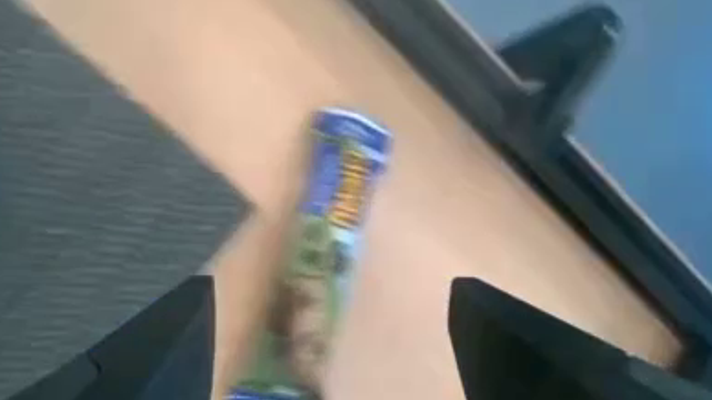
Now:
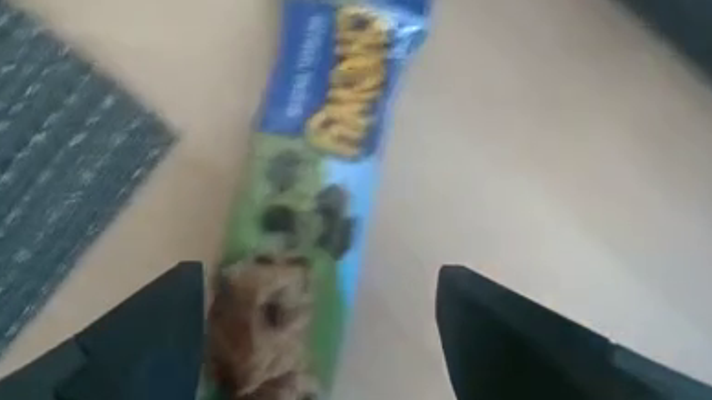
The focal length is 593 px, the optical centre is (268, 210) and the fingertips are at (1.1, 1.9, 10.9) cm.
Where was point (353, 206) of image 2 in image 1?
[348, 251]
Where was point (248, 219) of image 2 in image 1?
[294, 255]
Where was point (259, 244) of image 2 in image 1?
[300, 268]
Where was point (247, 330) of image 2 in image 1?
[291, 307]
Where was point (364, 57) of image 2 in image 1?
[353, 177]
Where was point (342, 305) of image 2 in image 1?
[341, 299]
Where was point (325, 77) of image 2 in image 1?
[334, 186]
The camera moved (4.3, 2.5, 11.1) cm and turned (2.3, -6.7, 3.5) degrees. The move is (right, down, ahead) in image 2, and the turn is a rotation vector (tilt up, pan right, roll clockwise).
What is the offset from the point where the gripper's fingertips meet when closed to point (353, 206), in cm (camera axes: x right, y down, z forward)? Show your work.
Same point in image 1: (348, 251)
Lens distortion: small
Corrected for the turn = (348, 251) rotated by (-2.3, 6.7, -3.5) degrees = (424, 269)
Shift in x = 424 − 353 = 71 px
Pixels from centre = 424 − 268 = 156 px
Depth = (focal length × move right − pixels from centre × move ahead) ÷ shift = (593 × 4.3 − 156 × 11.1) ÷ 71 = (2549.9 − 1731.6) ÷ 71 = 818.3 ÷ 71 = 11.5 cm
Right of the camera = (x − centre x) × depth ÷ focal length = (353 − 268) × 11.5 ÷ 593 = 1.6 cm
Down from the camera = (y − centre y) × depth ÷ focal length = (206 − 210) × 11.5 ÷ 593 = -0.1 cm
From the fingertips = (right, down, depth) − fingertips = (1.6, -0.1, 11.5) − (1.1, 1.9, 10.9) = (0.5, -2.0, 0.6) cm
Between the fingers? maybe
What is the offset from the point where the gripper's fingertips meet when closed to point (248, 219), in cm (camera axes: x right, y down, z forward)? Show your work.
Same point in image 1: (294, 255)
Lens distortion: small
Corrected for the turn = (294, 255) rotated by (-2.3, 6.7, -3.5) degrees = (368, 276)
Shift in x = 368 − 248 = 120 px
Pixels from centre = 368 − 268 = 100 px
Depth = (focal length × move right − pixels from centre × move ahead) ÷ shift = (593 × 4.3 − 100 × 11.1) ÷ 120 = (2549.9 − 1110) ÷ 120 = 1439.9 ÷ 120 = 12.0 cm
Right of the camera = (x − centre x) × depth ÷ focal length = (248 − 268) × 12.0 ÷ 593 = -0.4 cm
Down from the camera = (y − centre y) × depth ÷ focal length = (219 − 210) × 12.0 ÷ 593 = 0.2 cm
From the fingertips = (right, down, depth) − fingertips = (-0.4, 0.2, 12.0) − (1.1, 1.9, 10.9) = (-1.5, -1.7, 1.1) cm
Between the fingers? no
